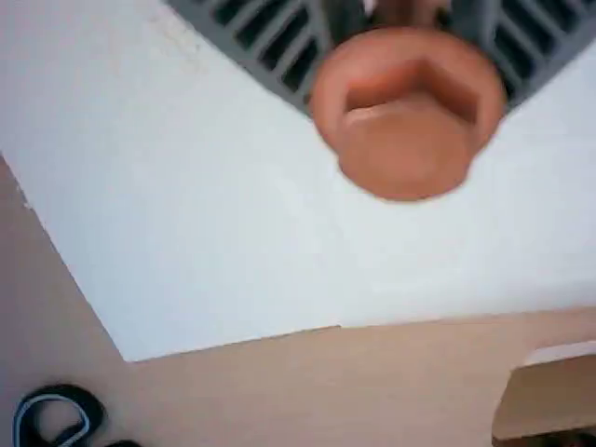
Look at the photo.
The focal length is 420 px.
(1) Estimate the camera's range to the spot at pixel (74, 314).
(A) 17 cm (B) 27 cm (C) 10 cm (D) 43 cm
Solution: B
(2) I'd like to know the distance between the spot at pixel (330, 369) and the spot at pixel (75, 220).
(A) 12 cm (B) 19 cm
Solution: B
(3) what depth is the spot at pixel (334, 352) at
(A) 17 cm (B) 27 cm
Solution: B
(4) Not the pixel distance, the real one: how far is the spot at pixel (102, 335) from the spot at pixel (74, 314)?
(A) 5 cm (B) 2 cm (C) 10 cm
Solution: B
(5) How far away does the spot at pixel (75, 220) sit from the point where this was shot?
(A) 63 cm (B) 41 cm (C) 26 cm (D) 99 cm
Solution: C
